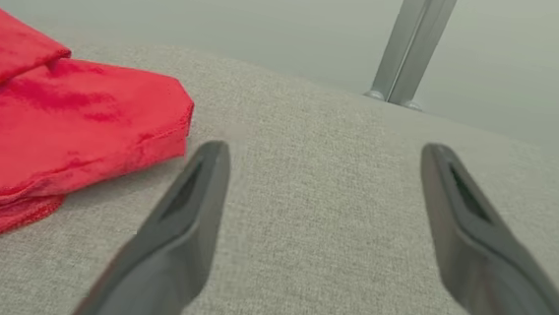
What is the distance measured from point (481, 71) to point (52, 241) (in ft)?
2.206

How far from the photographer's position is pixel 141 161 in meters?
0.264

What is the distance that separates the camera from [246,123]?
0.349 m

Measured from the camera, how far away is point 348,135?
373 millimetres

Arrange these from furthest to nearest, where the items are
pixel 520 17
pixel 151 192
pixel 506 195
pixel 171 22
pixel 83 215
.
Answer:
1. pixel 171 22
2. pixel 520 17
3. pixel 506 195
4. pixel 151 192
5. pixel 83 215

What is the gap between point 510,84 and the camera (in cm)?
73.2

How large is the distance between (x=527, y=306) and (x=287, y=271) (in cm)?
18.9

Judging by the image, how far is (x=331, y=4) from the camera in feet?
2.310

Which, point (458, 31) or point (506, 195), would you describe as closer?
point (506, 195)

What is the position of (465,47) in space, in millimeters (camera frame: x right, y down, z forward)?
(284, -168, 713)

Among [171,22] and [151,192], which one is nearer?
[151,192]

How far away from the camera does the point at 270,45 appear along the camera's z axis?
75.1cm

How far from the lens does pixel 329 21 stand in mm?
718

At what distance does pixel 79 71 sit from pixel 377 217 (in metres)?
0.212

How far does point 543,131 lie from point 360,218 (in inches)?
24.35

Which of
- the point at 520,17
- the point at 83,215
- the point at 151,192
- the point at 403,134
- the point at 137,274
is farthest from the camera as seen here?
the point at 520,17

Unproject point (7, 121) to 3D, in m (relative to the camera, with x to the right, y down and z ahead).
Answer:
(-0.146, -0.020, 0.266)

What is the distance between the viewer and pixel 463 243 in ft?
0.255

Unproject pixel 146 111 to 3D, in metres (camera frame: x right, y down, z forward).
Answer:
(-0.077, -0.027, 0.283)

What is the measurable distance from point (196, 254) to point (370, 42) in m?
0.689

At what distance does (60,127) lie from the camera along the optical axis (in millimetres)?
268

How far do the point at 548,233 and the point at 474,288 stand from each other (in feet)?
0.963

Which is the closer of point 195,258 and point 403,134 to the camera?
point 195,258
